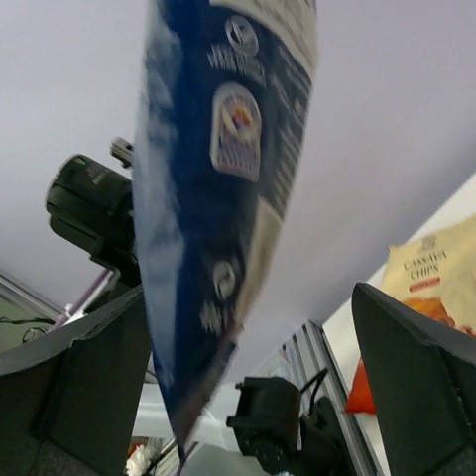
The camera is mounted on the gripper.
Query: Going 20 millimeters along the direction the fingers point: short of the blue bag at (230,63) still?
(A) Yes (B) No
Result: B
